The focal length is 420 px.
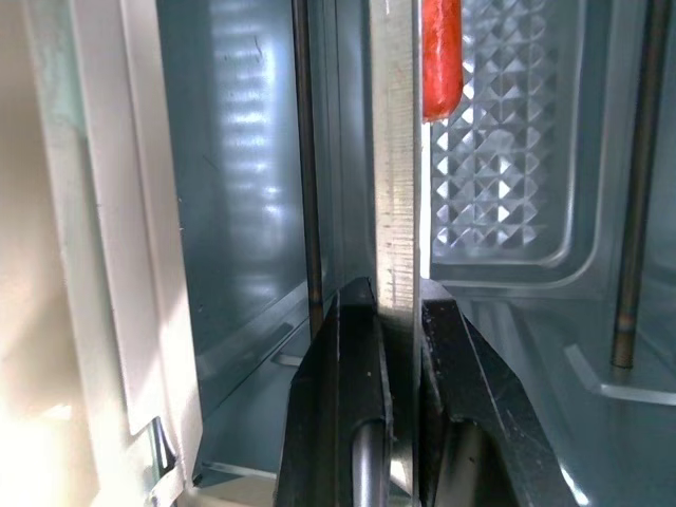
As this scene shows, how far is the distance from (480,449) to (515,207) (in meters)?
0.321

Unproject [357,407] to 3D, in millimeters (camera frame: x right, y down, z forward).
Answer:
(4, 22, 60)

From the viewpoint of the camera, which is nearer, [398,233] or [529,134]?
[398,233]

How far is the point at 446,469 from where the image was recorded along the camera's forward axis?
61 millimetres

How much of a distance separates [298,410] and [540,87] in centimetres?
34.6

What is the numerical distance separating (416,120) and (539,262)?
315mm

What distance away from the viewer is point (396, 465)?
7.0 centimetres

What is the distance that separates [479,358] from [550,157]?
0.314 meters

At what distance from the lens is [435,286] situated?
0.083 m

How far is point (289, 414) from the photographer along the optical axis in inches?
2.47

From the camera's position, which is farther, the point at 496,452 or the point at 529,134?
the point at 529,134

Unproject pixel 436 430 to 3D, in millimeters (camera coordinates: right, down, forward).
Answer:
(15, 26, 60)

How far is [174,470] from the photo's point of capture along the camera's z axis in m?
0.114

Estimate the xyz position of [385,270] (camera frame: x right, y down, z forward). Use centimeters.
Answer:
(0.9, 0.3, 7.0)

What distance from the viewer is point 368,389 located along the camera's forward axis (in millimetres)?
62

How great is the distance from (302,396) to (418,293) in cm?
2.4

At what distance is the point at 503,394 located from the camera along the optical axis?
6.2cm

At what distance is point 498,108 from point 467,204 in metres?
0.081

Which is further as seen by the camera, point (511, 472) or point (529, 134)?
point (529, 134)

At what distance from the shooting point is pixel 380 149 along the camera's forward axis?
0.066 m

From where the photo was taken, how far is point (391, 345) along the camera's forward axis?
0.069 m
